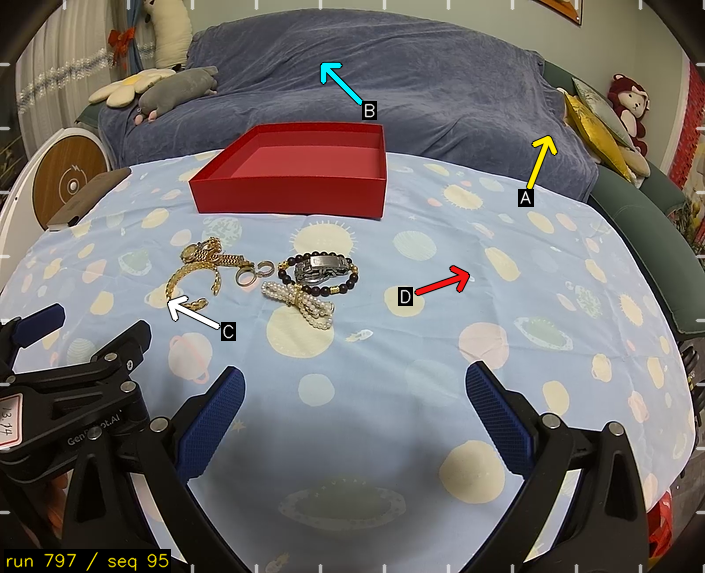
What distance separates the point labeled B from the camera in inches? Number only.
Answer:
36.1
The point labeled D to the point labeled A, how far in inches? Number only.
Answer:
41.8
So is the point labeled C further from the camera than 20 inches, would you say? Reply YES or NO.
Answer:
NO
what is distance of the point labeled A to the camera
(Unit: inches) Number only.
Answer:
30.7
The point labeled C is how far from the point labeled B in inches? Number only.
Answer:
48.4
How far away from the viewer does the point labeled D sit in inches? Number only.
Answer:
10.0
